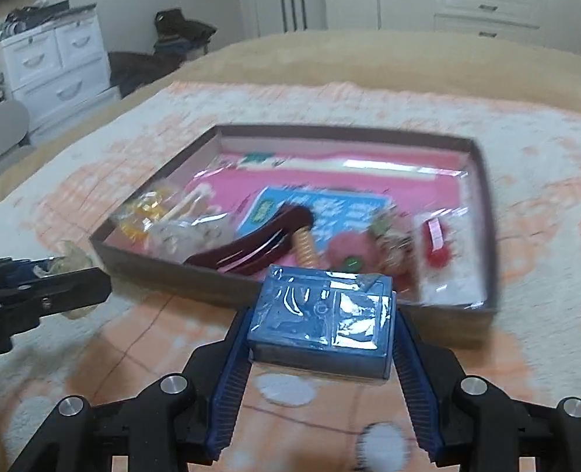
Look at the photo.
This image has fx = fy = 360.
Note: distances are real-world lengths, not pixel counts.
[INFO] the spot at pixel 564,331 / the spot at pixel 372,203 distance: 19.4 centimeters
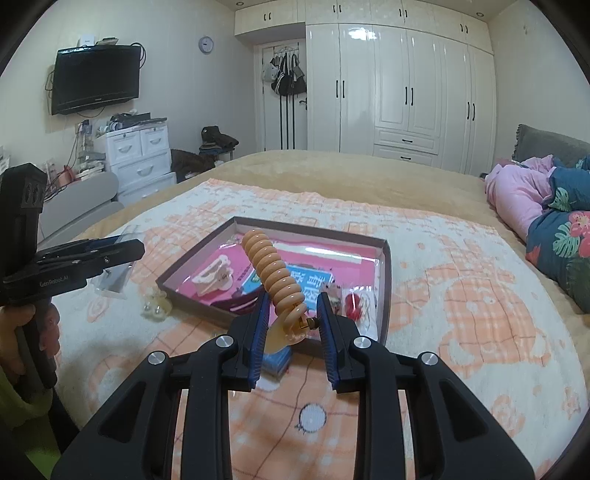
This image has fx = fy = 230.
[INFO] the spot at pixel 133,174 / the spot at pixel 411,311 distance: 167.0 centimeters
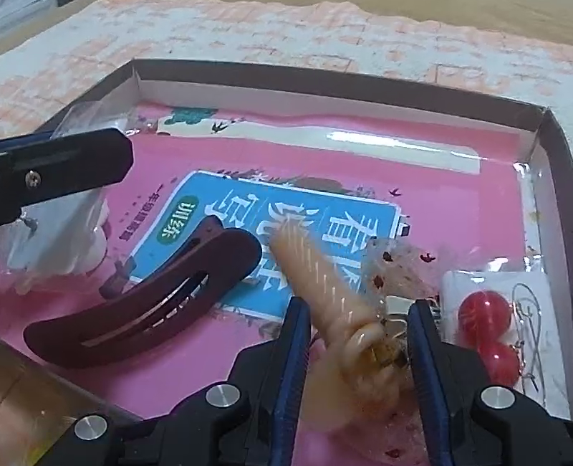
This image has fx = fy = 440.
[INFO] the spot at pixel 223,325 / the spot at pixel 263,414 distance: 10.3 centimeters
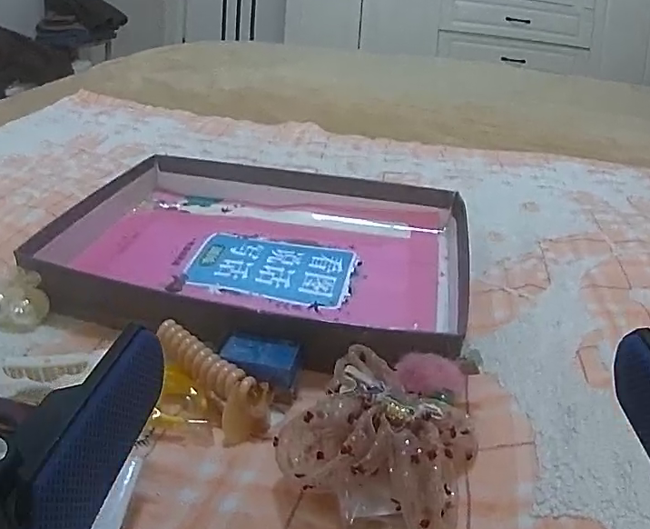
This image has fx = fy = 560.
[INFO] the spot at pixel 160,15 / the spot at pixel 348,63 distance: 239.3 centimeters
